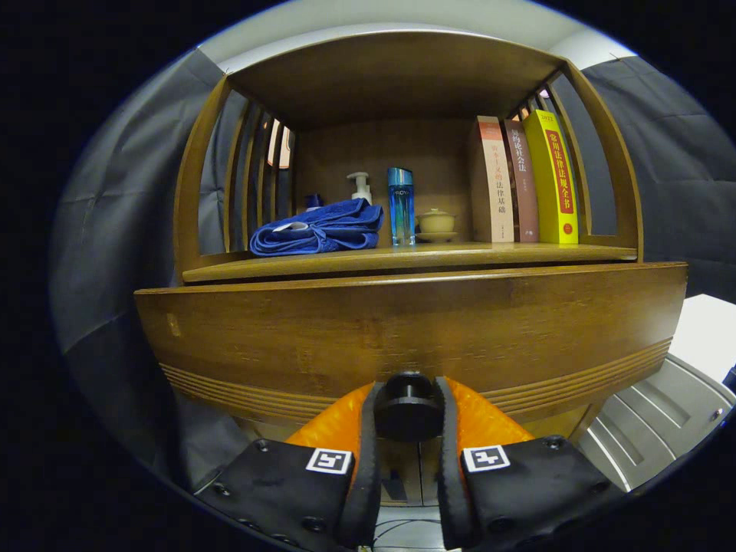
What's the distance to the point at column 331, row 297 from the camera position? 14.7 cm
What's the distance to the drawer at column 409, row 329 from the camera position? 14.3 cm
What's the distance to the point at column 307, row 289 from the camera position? 14.8 cm
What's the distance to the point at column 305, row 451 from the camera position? 6.6 cm
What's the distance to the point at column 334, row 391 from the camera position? 15.6 cm
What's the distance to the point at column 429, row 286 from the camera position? 13.7 cm
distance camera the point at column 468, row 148 46.6 cm
